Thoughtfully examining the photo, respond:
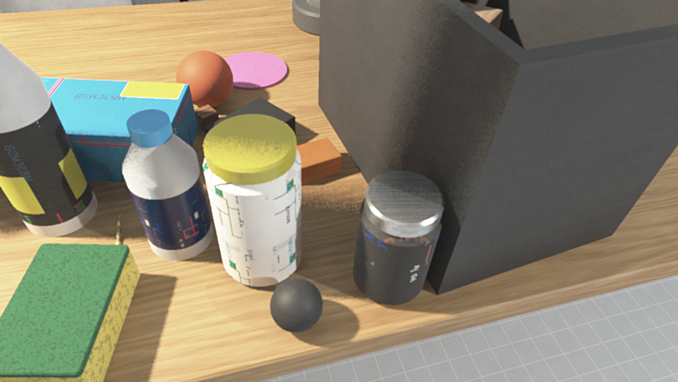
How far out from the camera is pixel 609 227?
0.44 meters

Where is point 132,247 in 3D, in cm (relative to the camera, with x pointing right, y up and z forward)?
(-18.6, -5.1, 41.7)

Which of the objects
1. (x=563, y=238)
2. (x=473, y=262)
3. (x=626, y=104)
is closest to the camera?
(x=626, y=104)

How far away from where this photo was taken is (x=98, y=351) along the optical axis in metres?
0.32

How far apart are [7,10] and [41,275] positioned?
1.65 metres

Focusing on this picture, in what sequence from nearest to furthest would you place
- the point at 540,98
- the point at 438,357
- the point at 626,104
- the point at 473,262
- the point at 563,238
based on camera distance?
1. the point at 540,98
2. the point at 626,104
3. the point at 473,262
4. the point at 563,238
5. the point at 438,357

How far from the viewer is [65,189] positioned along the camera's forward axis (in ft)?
1.31

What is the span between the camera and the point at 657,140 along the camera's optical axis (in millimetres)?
356

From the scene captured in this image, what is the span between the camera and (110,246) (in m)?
0.37

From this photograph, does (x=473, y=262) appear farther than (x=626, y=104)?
Yes

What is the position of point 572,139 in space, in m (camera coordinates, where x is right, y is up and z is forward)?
(0.157, 0.035, 0.310)

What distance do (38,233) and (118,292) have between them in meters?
0.13

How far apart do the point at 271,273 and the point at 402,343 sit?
0.13 metres

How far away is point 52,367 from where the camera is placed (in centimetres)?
29.8

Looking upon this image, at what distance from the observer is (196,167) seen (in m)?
0.37

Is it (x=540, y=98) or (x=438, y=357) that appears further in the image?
(x=438, y=357)

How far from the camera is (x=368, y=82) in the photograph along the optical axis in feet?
1.40

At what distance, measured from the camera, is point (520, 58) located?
0.810 feet

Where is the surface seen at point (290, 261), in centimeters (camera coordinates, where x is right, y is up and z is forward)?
(-4.1, -5.8, 38.3)

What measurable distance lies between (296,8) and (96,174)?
406 millimetres

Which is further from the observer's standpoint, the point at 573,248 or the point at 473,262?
the point at 573,248

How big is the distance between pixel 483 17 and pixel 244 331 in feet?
1.24

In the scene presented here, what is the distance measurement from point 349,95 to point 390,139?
3.75 inches
